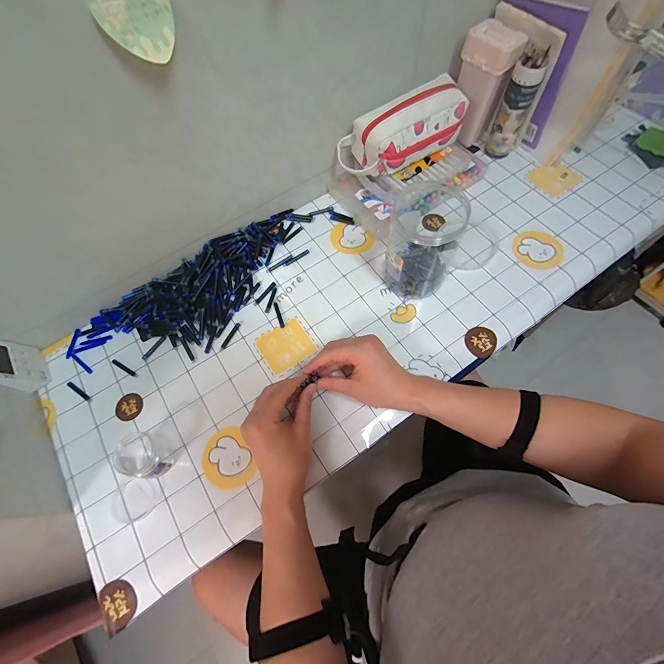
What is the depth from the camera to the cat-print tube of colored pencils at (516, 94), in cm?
59.2
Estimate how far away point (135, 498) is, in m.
0.43
